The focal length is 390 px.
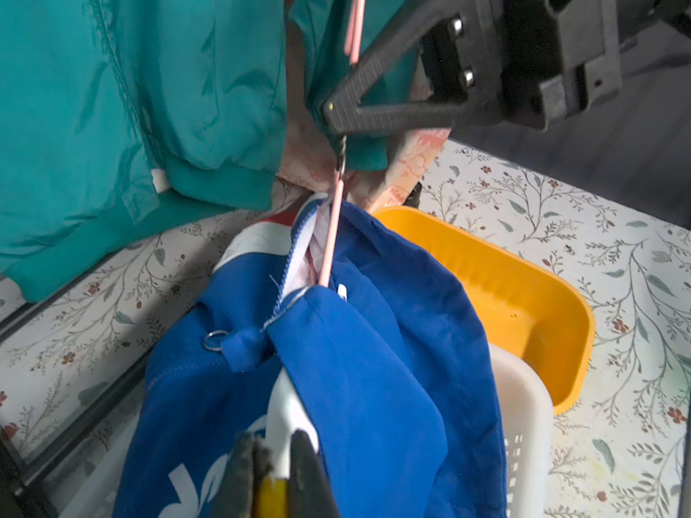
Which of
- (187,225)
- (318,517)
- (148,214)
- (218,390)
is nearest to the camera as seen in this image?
(318,517)

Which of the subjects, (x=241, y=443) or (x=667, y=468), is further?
(x=667, y=468)

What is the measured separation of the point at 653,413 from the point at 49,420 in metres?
0.604

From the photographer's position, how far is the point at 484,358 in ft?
0.878

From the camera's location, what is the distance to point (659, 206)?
2.274ft

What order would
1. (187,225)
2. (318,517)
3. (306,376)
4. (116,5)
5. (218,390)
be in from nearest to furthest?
(318,517)
(306,376)
(218,390)
(116,5)
(187,225)

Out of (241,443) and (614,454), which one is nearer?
(241,443)

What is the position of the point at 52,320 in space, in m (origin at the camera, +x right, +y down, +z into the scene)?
(-0.355, 0.072, 0.414)

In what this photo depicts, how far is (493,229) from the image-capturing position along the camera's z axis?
0.592 meters

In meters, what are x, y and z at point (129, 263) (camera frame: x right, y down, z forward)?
(-0.291, 0.007, 0.477)

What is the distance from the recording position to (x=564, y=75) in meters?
0.165

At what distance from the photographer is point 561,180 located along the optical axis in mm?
742

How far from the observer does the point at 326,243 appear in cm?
22.5

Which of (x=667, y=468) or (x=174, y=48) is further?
(x=667, y=468)

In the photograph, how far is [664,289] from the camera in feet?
1.830

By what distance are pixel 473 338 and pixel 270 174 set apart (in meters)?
0.228

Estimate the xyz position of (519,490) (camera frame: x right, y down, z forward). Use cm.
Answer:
(11.1, 14.3, 29.5)

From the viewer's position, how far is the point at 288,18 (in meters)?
0.295

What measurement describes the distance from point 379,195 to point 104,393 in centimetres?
33.2

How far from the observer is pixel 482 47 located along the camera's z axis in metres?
0.175

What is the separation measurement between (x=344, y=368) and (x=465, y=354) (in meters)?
0.117

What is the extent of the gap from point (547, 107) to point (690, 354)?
466 mm

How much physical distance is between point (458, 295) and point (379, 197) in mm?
170
